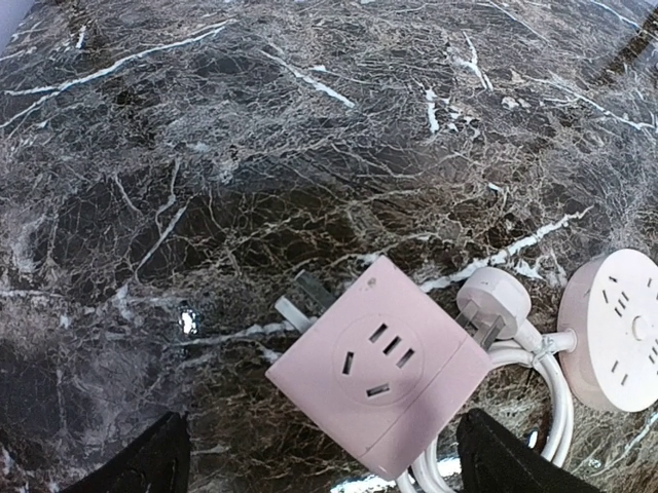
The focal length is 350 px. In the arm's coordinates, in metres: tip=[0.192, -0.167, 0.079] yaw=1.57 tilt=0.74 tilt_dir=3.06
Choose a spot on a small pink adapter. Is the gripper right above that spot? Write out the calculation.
Small pink adapter: at (385, 369)
Where the gripper would land: (325, 427)
Error right in the image ≈ 0.020 m
Error up in the image ≈ 0.018 m
Image right, in the arm's axes = (cos(yaw), sin(yaw)) = (cos(1.57), sin(1.57)) = (0.001, 1.000)
Image up, in the arm's axes = (-sin(yaw), cos(yaw)) = (-1.000, 0.001)
Move = error right · image right + error up · image up = 0.020 · (0.001, 1.000) + 0.018 · (-1.000, 0.001) = (-0.018, 0.020) m
Goal = tip + move = (0.192, -0.167) + (-0.018, 0.020) = (0.174, -0.147) m
Length of the move = √((-0.018)² + 0.020²) = 0.027 m
Lined up (within 0.02 m)? 0.027 ≥ 0.02, so no
